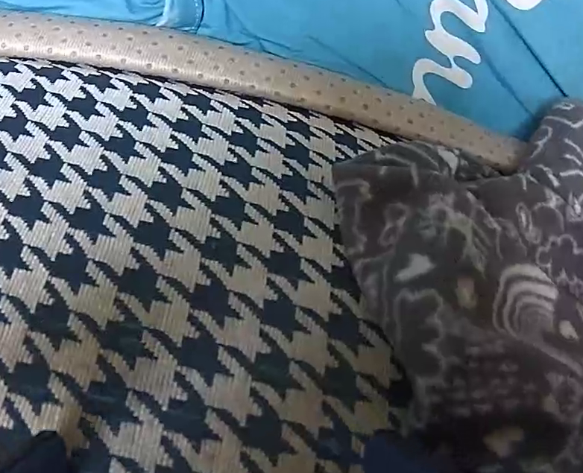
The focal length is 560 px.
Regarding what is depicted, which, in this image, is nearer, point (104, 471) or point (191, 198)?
point (104, 471)

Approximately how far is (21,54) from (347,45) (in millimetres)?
172

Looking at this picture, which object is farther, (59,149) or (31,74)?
(31,74)

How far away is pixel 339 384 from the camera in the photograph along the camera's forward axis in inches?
7.26

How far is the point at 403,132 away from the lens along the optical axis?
29.0 centimetres

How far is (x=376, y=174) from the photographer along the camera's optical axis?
21.3cm

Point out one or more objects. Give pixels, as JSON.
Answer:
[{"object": "perforated beige band", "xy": [77, 39]}]

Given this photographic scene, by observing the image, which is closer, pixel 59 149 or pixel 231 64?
pixel 59 149

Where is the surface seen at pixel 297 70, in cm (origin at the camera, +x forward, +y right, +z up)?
(28.0, 0.5, 8.6)

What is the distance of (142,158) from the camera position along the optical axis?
0.732 ft

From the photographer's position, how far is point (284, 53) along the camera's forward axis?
291mm

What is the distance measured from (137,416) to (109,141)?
0.397ft

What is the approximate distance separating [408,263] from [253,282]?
56mm

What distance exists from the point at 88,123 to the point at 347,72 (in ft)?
0.48

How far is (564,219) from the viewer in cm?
24.4

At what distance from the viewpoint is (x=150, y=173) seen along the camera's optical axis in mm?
219

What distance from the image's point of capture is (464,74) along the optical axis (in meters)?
0.31

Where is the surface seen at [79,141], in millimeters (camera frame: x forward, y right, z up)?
(220, -88, 42)
